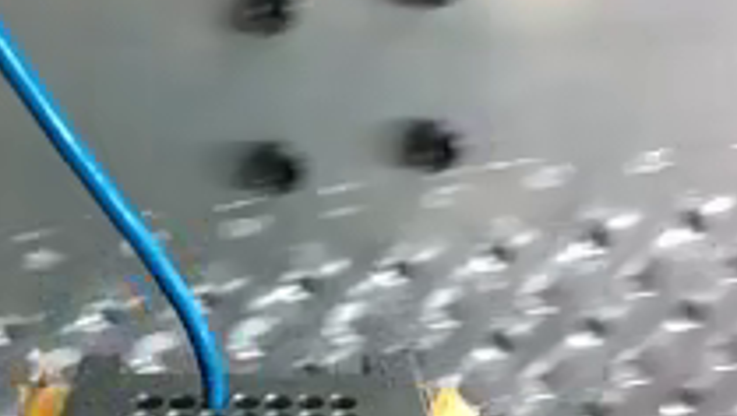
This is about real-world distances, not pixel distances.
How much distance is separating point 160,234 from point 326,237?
0.107 feet

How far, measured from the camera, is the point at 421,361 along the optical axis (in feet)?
0.731

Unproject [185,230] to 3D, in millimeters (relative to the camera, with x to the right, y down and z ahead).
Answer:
(-35, 4, 203)

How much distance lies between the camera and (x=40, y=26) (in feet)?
0.613

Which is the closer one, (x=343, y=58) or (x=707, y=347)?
(x=343, y=58)

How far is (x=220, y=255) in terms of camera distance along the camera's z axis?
0.207 metres

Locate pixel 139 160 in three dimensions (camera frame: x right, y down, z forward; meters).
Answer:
(-0.043, -0.009, 0.198)

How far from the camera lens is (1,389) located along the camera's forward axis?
20.4 cm

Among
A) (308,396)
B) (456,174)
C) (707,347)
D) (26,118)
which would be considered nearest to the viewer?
(308,396)

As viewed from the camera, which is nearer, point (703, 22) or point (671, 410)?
point (703, 22)

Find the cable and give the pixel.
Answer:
[40,107]

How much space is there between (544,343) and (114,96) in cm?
10.3

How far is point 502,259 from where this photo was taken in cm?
22.0

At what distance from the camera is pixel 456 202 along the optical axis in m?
0.214

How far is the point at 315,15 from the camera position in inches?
7.76

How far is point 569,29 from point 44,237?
0.107m

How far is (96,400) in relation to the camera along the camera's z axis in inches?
4.60

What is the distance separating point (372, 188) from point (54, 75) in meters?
0.064
